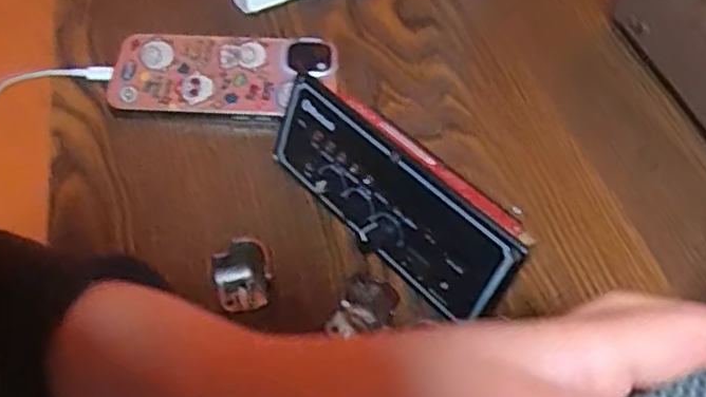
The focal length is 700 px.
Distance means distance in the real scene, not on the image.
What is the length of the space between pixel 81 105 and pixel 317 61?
158 millimetres

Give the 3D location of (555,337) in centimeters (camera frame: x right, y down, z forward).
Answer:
(4.5, 3.1, 16.8)

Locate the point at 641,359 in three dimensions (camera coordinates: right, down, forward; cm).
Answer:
(6.5, 3.6, 17.3)

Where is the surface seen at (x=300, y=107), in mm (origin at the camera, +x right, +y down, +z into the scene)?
(-29, -50, 375)

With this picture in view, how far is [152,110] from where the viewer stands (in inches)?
16.79

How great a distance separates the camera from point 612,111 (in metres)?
0.47

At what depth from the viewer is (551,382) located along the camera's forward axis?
159mm

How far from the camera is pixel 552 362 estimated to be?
163 mm

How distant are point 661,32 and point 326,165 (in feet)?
0.78

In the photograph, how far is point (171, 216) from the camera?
430mm

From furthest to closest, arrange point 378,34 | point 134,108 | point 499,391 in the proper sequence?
1. point 378,34
2. point 134,108
3. point 499,391

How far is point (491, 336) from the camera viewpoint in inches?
6.39

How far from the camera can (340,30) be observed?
0.49 meters

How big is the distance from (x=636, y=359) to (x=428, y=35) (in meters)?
0.35

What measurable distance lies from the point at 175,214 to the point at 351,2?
7.93 inches

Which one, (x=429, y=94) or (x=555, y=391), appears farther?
(x=429, y=94)

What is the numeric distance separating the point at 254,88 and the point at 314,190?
0.09m

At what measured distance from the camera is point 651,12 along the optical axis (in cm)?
46.0

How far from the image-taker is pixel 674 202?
1.421ft

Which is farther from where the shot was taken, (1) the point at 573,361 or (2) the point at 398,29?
(2) the point at 398,29

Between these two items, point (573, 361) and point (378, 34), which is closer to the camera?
point (573, 361)

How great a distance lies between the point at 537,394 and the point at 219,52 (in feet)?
1.14

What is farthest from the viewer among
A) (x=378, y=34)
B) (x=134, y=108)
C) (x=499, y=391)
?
(x=378, y=34)
